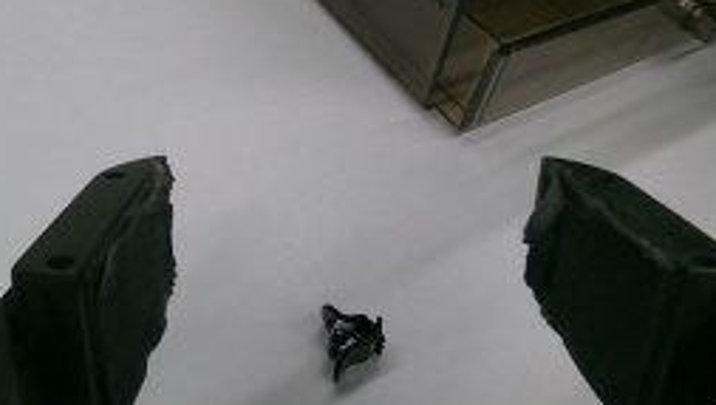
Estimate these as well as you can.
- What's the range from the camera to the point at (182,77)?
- 183 millimeters
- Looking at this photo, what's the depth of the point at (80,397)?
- 69 millimeters
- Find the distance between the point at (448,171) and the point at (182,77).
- 84 millimeters
